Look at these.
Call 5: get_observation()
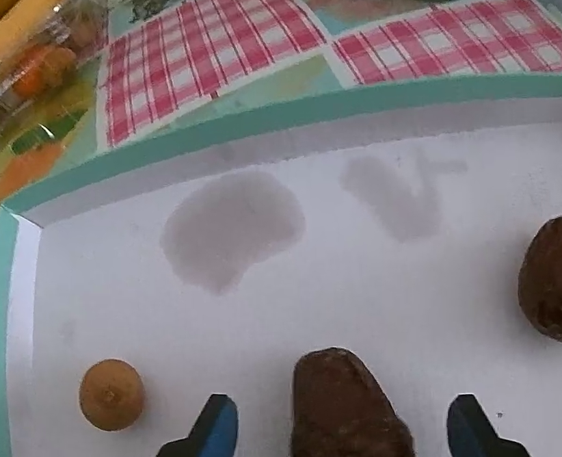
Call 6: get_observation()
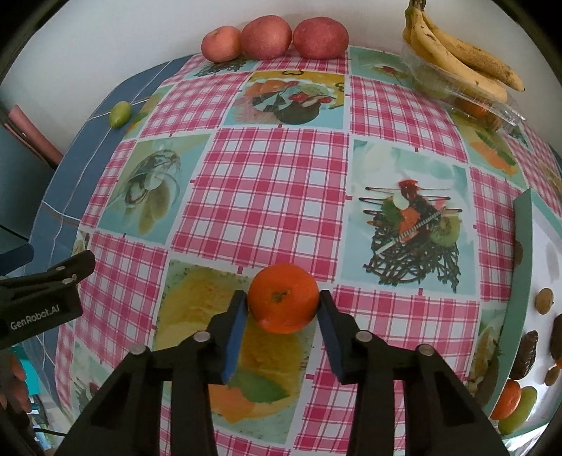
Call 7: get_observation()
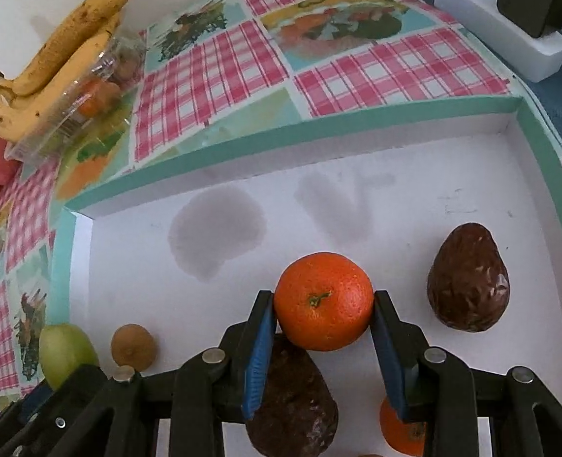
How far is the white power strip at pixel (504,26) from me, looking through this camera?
0.127m

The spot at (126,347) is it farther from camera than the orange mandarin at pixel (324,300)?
yes

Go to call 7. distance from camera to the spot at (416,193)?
0.134m

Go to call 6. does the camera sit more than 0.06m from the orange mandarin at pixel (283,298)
yes

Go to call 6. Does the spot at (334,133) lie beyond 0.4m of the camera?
no

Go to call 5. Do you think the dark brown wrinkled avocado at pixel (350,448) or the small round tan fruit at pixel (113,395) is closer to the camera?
the dark brown wrinkled avocado

